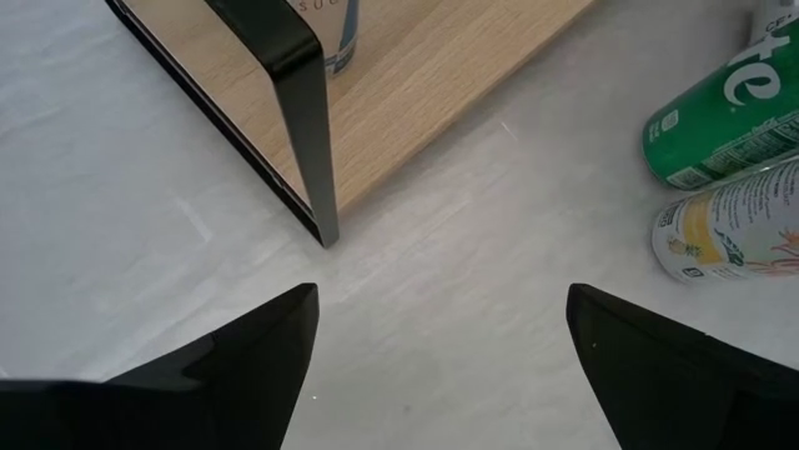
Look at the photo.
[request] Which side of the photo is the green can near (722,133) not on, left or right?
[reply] left
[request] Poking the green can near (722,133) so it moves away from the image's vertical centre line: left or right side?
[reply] left
